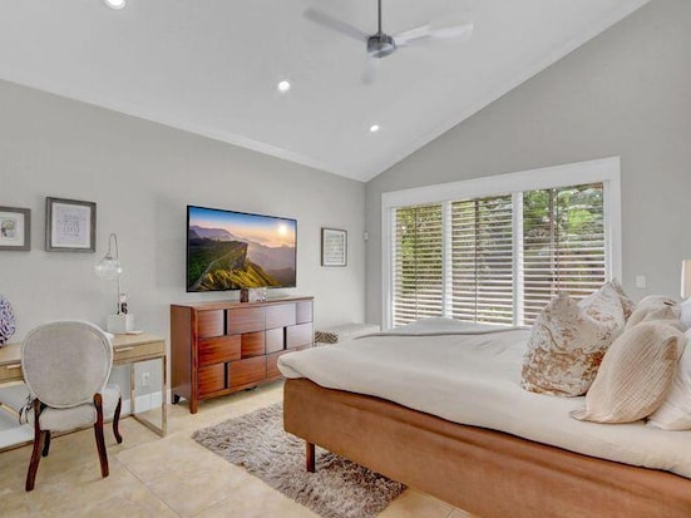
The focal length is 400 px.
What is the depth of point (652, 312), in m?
2.14
